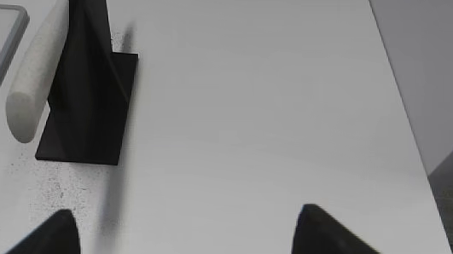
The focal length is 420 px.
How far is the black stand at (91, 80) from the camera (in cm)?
44.1
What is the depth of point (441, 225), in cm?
39.0
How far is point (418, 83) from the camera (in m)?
0.456
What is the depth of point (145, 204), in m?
0.383
